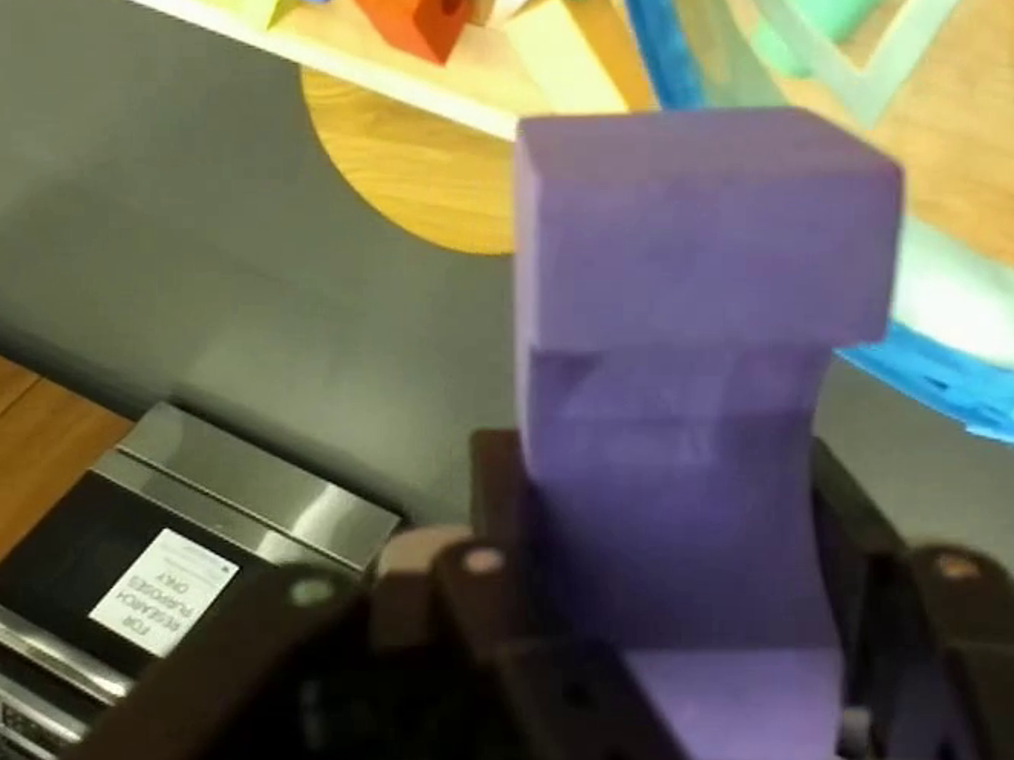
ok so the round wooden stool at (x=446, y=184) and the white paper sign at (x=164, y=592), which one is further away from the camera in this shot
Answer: white paper sign
